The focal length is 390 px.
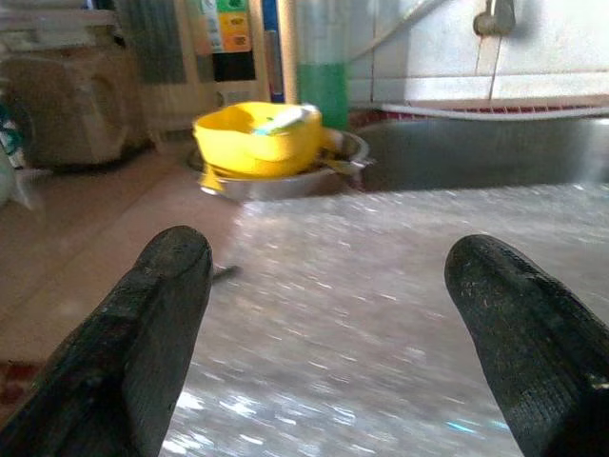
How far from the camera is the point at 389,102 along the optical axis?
604 mm

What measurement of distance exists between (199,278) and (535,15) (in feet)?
2.174

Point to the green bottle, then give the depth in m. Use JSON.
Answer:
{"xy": [324, 67], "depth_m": 0.428}

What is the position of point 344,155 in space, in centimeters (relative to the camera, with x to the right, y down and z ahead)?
(3.4, -6.4, 34.4)

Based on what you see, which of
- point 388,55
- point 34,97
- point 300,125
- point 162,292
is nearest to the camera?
point 162,292

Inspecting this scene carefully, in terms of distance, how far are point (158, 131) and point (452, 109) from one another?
0.401 meters

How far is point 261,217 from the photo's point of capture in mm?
261

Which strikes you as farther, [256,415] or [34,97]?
[34,97]

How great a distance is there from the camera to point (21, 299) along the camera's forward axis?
8.53 inches

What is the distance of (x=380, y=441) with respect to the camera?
0.439 feet

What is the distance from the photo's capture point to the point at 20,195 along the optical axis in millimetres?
348

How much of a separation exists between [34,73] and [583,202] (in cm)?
43.7

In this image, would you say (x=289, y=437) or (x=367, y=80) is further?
(x=367, y=80)

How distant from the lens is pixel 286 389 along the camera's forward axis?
14.5 cm

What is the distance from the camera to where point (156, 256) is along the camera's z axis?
0.270 ft

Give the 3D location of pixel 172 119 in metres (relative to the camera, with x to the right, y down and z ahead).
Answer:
(-0.148, -0.119, 0.420)

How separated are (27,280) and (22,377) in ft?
0.274

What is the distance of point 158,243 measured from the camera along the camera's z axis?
0.089 metres
